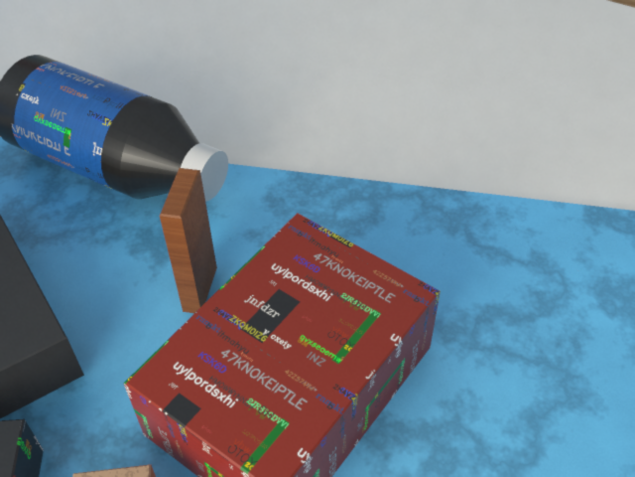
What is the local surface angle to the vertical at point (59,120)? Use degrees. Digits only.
44
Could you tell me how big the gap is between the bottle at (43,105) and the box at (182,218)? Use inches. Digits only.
1.1
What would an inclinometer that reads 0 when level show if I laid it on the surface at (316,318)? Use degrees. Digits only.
0
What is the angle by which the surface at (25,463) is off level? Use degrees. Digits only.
90
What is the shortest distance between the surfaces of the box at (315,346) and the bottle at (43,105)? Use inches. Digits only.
2.5
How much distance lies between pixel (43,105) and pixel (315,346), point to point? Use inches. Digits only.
8.8
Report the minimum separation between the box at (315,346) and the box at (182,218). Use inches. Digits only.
1.0
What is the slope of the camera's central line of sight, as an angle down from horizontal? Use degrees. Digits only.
49
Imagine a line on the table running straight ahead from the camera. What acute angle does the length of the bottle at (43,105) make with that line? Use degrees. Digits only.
60
